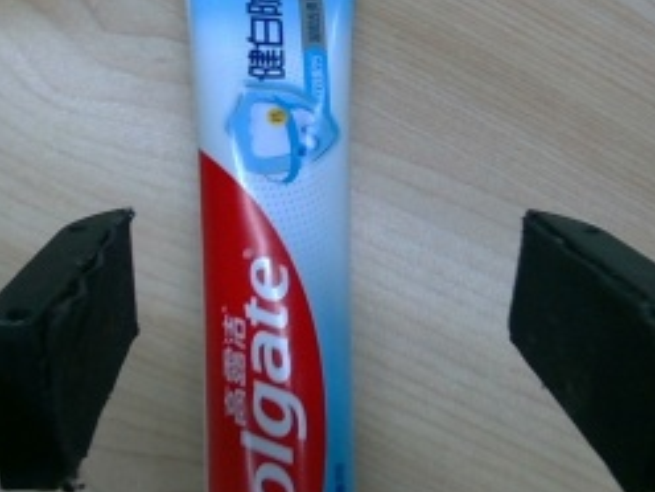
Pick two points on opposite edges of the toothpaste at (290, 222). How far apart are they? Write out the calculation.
Physical size ≈ 4.0 cm
Edge pixels: (202, 222), (347, 222)
Size in the image = 347 - 202 = 145 px
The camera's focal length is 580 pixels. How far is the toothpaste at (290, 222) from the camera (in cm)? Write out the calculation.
Distance from the camera = focal length × physical size / size in the image = 580 × 4.0 / 145 = 16.0 cm
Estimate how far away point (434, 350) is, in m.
0.175
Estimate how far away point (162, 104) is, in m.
0.180
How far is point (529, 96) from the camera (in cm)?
18.9
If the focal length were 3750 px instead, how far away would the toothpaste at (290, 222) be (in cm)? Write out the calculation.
Distance from the camera = focal length × physical size / size in the image = 3750 × 4.0 / 145 = 103.4 cm
